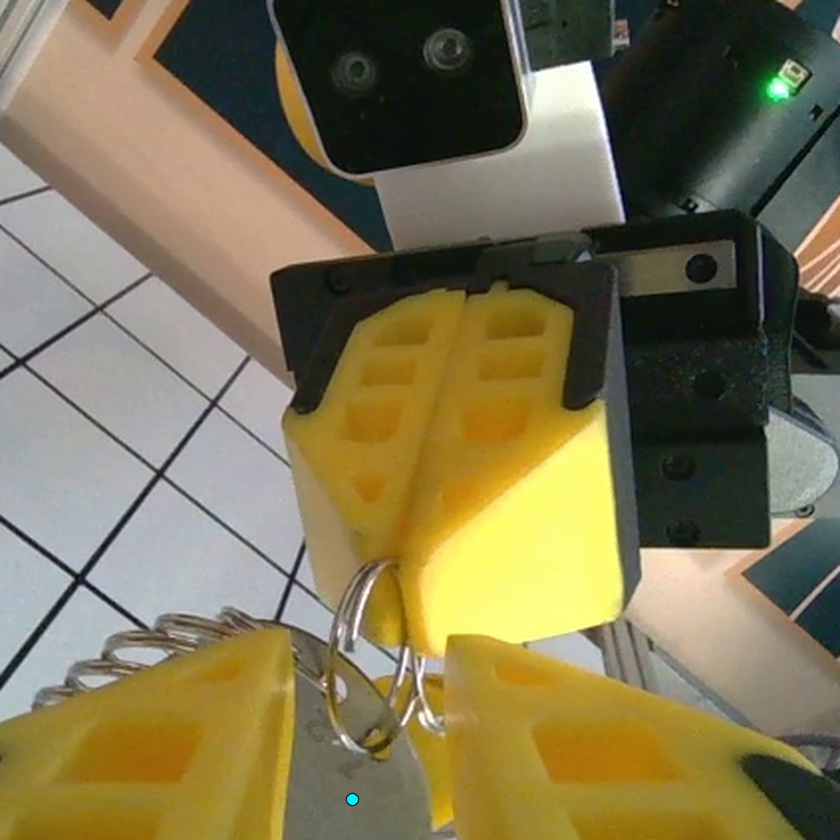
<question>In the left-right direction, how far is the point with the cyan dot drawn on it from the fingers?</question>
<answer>Left by 0.2 centimetres.</answer>
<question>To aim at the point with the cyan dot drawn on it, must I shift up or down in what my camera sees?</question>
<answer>Down.</answer>
